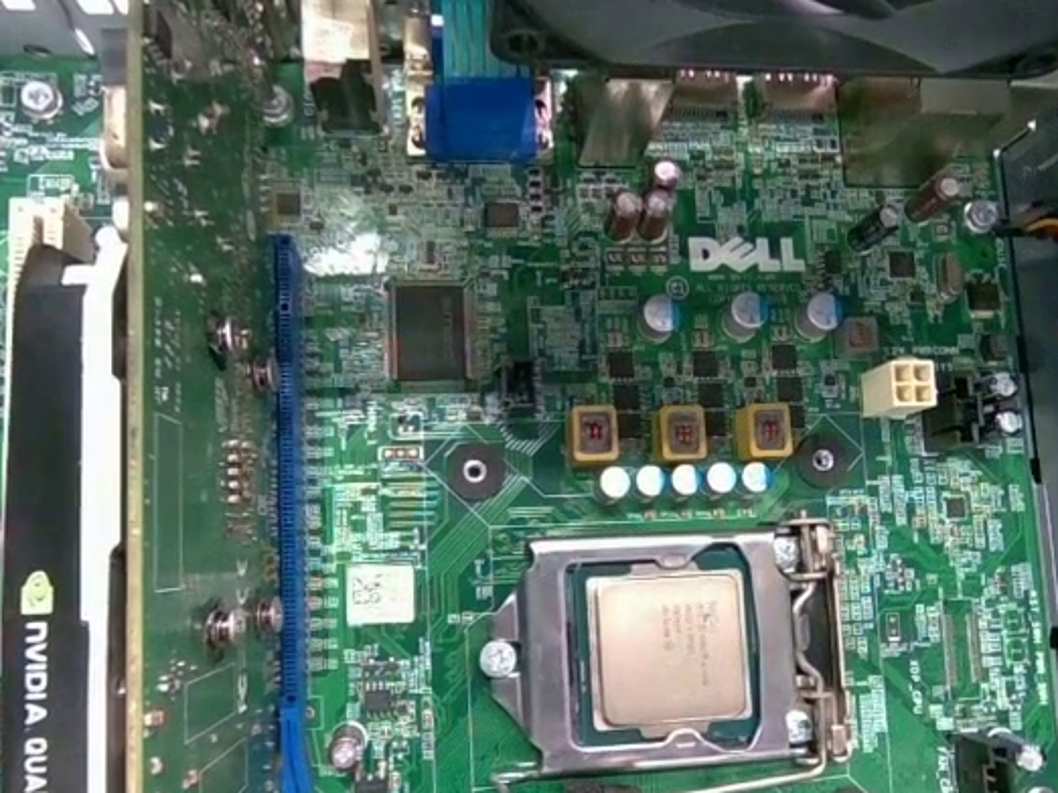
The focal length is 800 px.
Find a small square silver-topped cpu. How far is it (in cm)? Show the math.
Location: (667, 631)
Edge pixels: (593, 657), (746, 648)
Size in the image = sqrt((746 - 593)^2 + (657 - 648)^2) = 153 px
Real size ≈ 3.1 cm
Depth = focal length * real size / size in the image = 800 * 3.1 / 153 = 16.2 cm
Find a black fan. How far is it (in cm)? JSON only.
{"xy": [740, 29], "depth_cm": 12.3}
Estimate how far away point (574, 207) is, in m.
0.173
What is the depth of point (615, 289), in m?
0.172
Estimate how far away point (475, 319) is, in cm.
16.7
